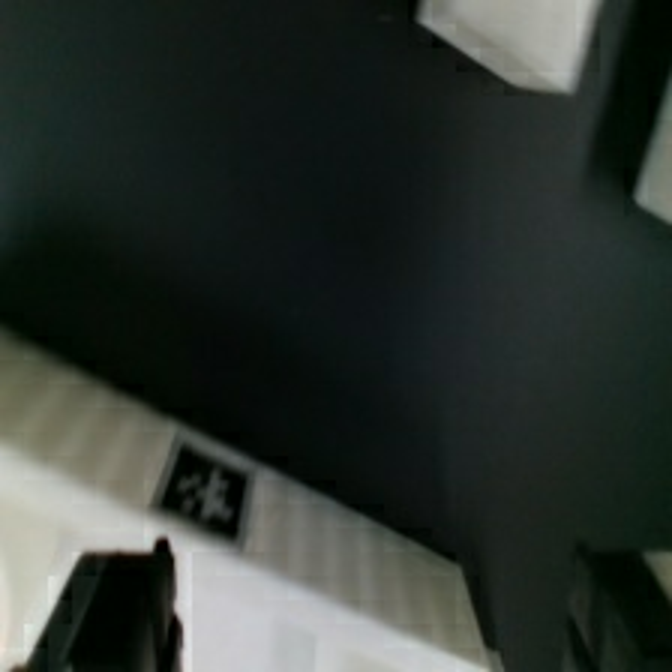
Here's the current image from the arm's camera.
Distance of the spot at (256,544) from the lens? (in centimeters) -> 12.4
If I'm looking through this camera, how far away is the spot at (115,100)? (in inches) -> 5.0
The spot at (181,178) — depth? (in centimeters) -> 13.2
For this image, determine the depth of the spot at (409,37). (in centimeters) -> 12.9
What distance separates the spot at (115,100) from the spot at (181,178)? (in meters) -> 0.020
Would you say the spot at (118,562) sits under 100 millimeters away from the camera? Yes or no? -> Yes.
